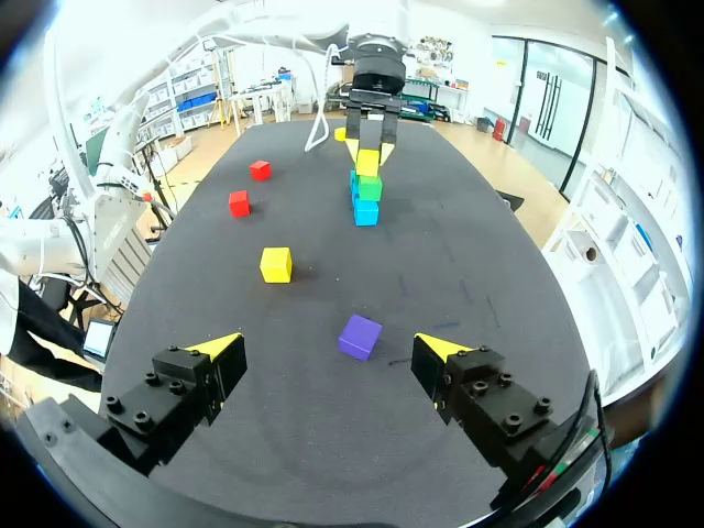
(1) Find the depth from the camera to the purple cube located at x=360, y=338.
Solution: 19.1 centimetres
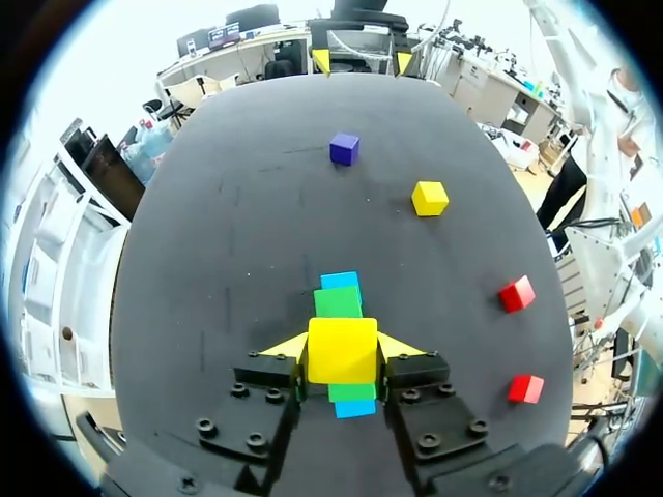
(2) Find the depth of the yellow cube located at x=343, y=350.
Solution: 8.8 centimetres
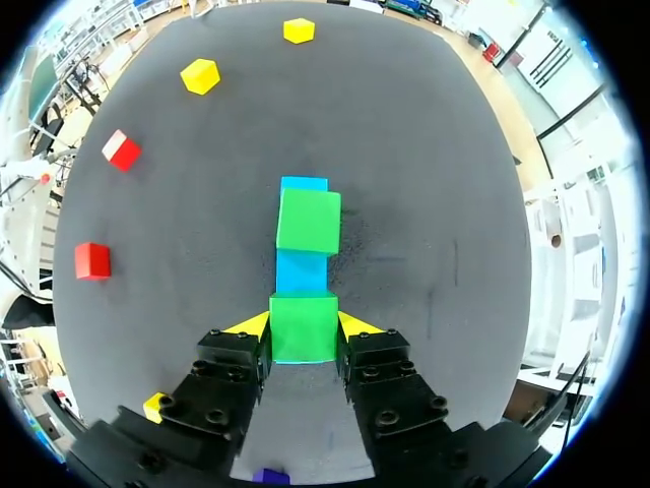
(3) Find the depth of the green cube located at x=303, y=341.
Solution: 9.2 centimetres
